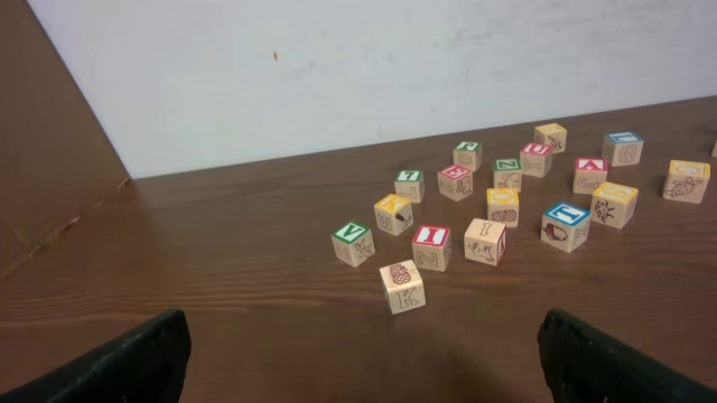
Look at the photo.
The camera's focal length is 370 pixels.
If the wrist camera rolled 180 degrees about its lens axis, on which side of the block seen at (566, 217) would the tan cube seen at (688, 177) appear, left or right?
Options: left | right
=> left
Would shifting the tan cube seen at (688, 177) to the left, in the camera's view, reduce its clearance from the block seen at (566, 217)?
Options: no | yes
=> yes
